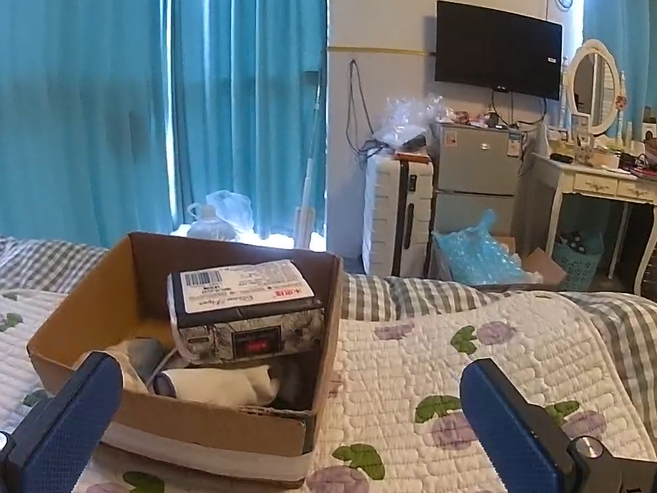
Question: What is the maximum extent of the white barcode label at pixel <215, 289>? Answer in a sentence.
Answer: The span of the white barcode label at pixel <215, 289> along its longest direction is 9.7 centimetres.

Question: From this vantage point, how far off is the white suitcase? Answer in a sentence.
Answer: The estimated depth of the white suitcase from the camera is 170.7 centimetres.

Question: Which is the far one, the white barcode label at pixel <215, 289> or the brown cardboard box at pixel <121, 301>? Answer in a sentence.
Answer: Given the white barcode label at pixel <215, 289> and the brown cardboard box at pixel <121, 301>, the farther one from the lens is the brown cardboard box.

